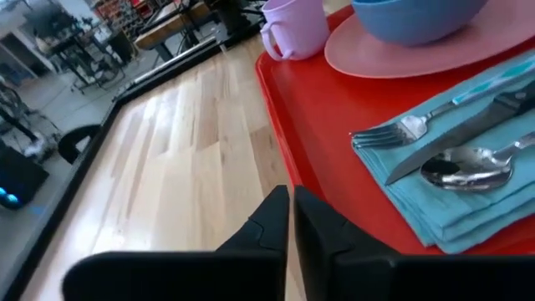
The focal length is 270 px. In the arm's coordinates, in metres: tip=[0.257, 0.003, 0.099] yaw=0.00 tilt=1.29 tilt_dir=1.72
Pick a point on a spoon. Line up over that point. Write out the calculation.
Spoon: at (466, 168)
Going straight down, the gripper lands at: (359, 295)
Offset right in the image ≈ 0.094 m
Offset up in the image ≈ 0.066 m
Image right, in the arm's axes = (cos(yaw), sin(yaw)) = (cos(0.00), sin(0.00)) = (1.000, 0.000)
Image up, in the arm's axes = (-sin(yaw), cos(yaw)) = (0.000, 1.000)
Move = offset right × image right + offset up × image up = 0.094 × (1.000, 0.000) + 0.066 × (0.000, 1.000) = (0.094, 0.066) m
Goal = tip + move = (0.257, 0.003) + (0.094, 0.066) = (0.351, 0.069) m
Distance to move = √(0.094² + 0.066²) = 0.115 m
Lined up before the move (within 0.02 m)? 0.115 ≥ 0.02, so no
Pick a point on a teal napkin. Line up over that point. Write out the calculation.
Teal napkin: at (454, 218)
Going straight down, the gripper lands at: (359, 295)
Offset right in the image ≈ 0.069 m
Offset up in the image ≈ 0.032 m
Image right, in the arm's axes = (cos(yaw), sin(yaw)) = (cos(0.00), sin(0.00)) = (1.000, 0.000)
Image up, in the arm's axes = (-sin(yaw), cos(yaw)) = (0.000, 1.000)
Move = offset right × image right + offset up × image up = 0.069 × (1.000, 0.000) + 0.032 × (0.000, 1.000) = (0.069, 0.032) m
Goal = tip + move = (0.257, 0.003) + (0.069, 0.032) = (0.326, 0.035) m
Distance to move = √(0.069² + 0.032²) = 0.076 m
Lined up before the move (within 0.02 m)? 0.076 ≥ 0.02, so no
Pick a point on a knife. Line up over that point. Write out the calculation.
Knife: at (512, 104)
Going straight down, the gripper lands at: (359, 295)
Offset right in the image ≈ 0.150 m
Offset up in the image ≈ 0.111 m
Image right, in the arm's axes = (cos(yaw), sin(yaw)) = (cos(0.00), sin(0.00)) = (1.000, 0.000)
Image up, in the arm's axes = (-sin(yaw), cos(yaw)) = (0.000, 1.000)
Move = offset right × image right + offset up × image up = 0.150 × (1.000, 0.000) + 0.111 × (0.000, 1.000) = (0.150, 0.111) m
Goal = tip + move = (0.257, 0.003) + (0.150, 0.111) = (0.407, 0.114) m
Distance to move = √(0.150² + 0.111²) = 0.187 m
Lined up before the move (within 0.02 m)? 0.187 ≥ 0.02, so no
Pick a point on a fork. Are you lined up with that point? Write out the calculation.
Fork: at (394, 135)
Going straight down, the gripper lands at: (359, 295)
Offset right in the image ≈ 0.066 m
Offset up in the image ≈ 0.124 m
Image right, in the arm's axes = (cos(yaw), sin(yaw)) = (cos(0.00), sin(0.00)) = (1.000, 0.000)
Image up, in the arm's axes = (-sin(yaw), cos(yaw)) = (0.000, 1.000)
Move = offset right × image right + offset up × image up = 0.066 × (1.000, 0.000) + 0.124 × (0.000, 1.000) = (0.066, 0.124) m
Goal = tip + move = (0.257, 0.003) + (0.066, 0.124) = (0.323, 0.127) m
Distance to move = √(0.066² + 0.124²) = 0.140 m
Lined up (within 0.02 m)? 0.140 ≥ 0.02, so no
